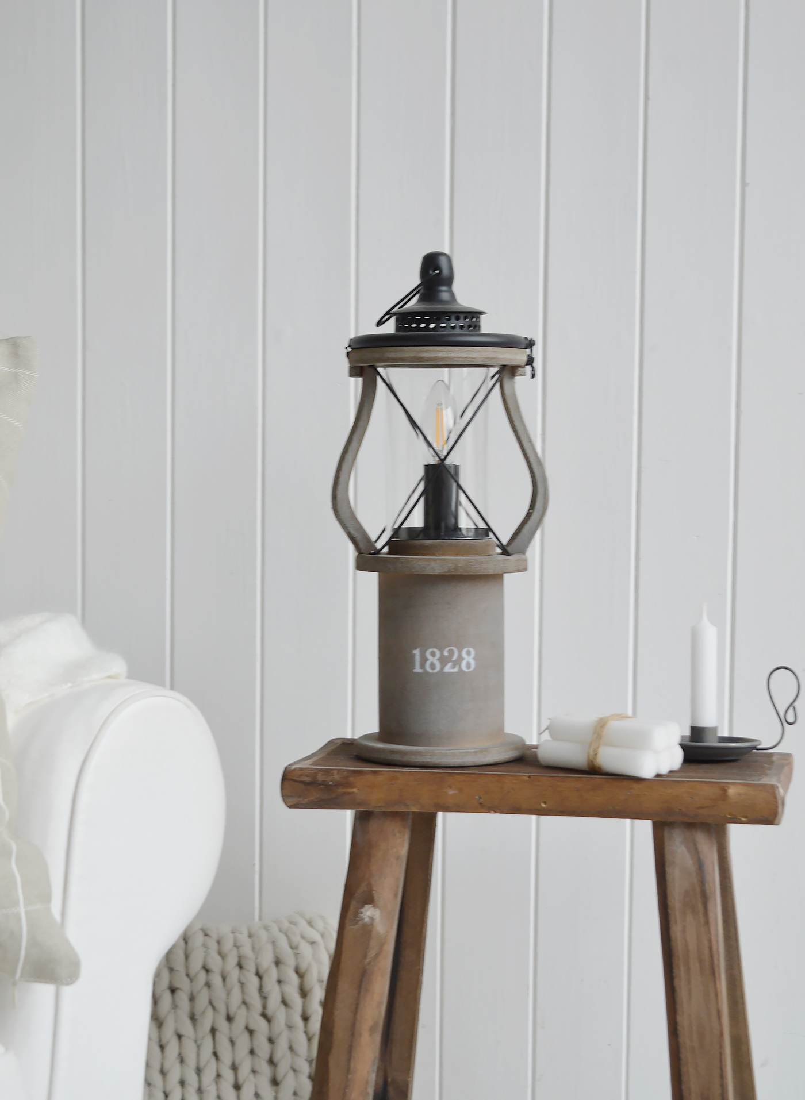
The bundle of white candle @ (613, 746) is how far from the stool tabletop @ (542, 787)?
Approx. 0.07 metres
How far back from the lens is the bundle of white candle @ (613, 746)?
Approx. 1.35 metres
If you stretched a string from the lantern lamp @ (439, 525) straight to the black metal lantern cap @ (435, 316), how long would it be?
Approx. 0.18 metres
Width across the lantern lamp, please.
Approx. 0.17 metres
What would you say the width of the white taper candle @ (704, 672) is?
Approx. 0.02 metres
